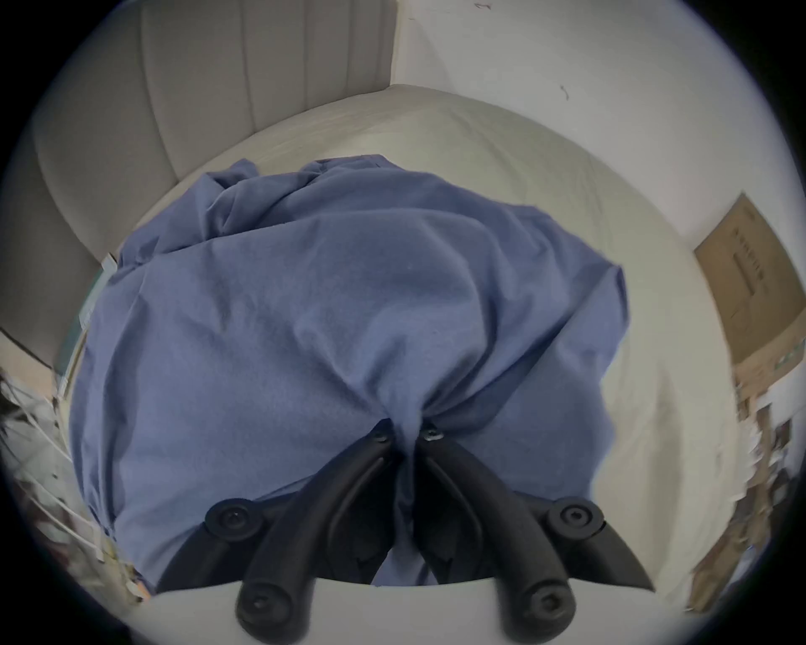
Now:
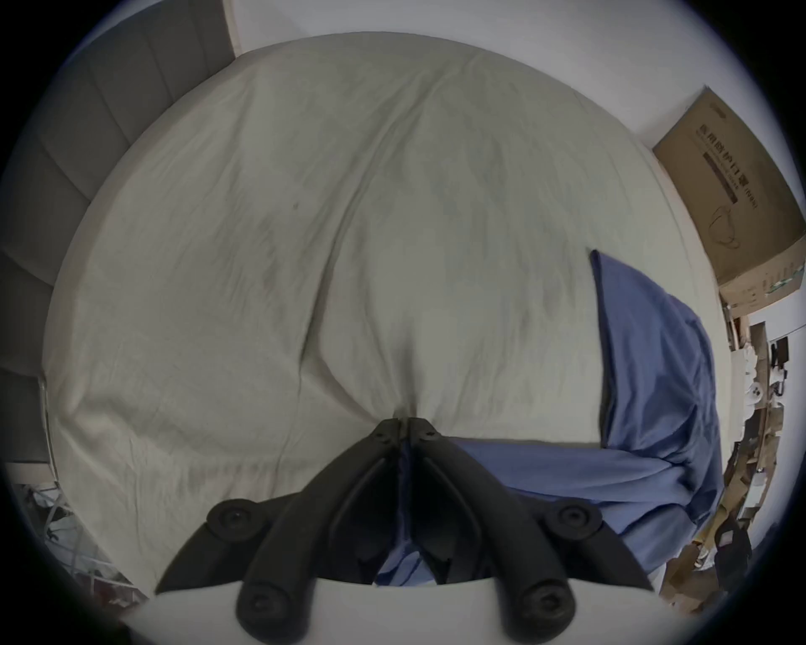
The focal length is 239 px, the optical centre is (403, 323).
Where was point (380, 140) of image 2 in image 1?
[600, 234]
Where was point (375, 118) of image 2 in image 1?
[590, 215]
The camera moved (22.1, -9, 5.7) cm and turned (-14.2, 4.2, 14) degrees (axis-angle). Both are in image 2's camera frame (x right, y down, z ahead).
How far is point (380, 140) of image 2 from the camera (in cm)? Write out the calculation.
Match in image 1: (600, 234)
Lens distortion: too large to triangulate
Depth by eye ≈ 14.8 cm
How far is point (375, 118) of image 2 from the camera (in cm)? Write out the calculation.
Match in image 1: (590, 215)
Lens distortion: too large to triangulate
Depth by eye ≈ 15.6 cm
